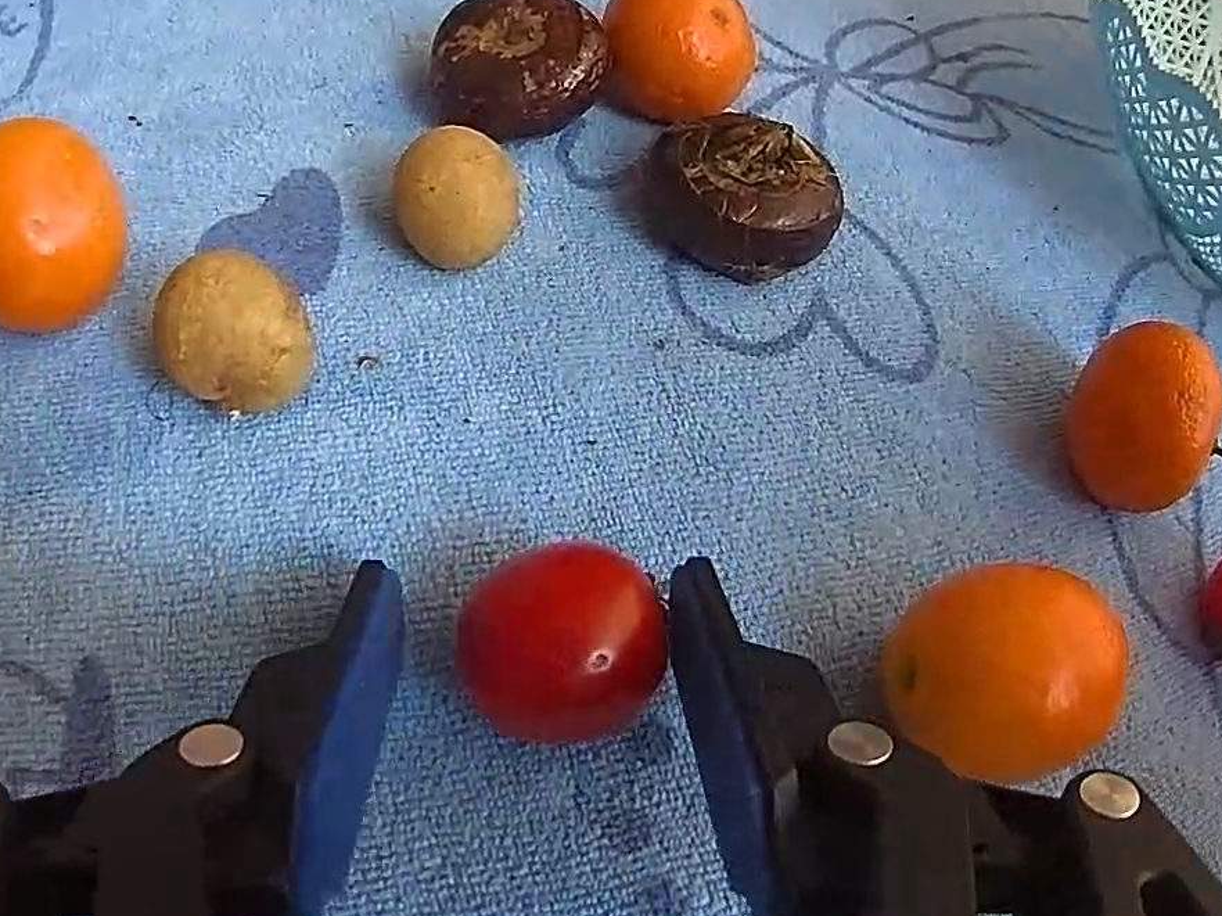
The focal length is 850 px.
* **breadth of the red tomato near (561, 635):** 27 millimeters
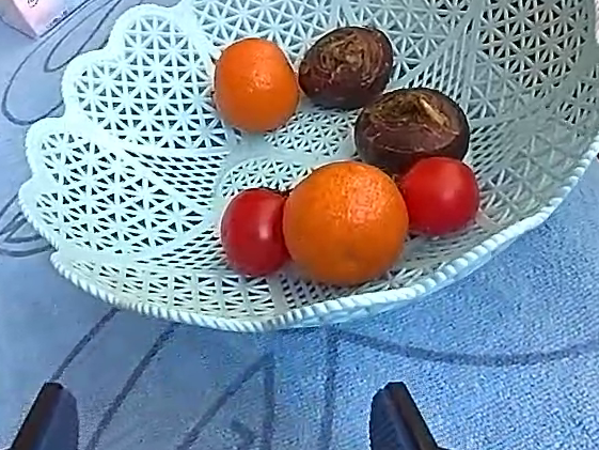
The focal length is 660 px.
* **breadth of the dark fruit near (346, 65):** 40 millimeters
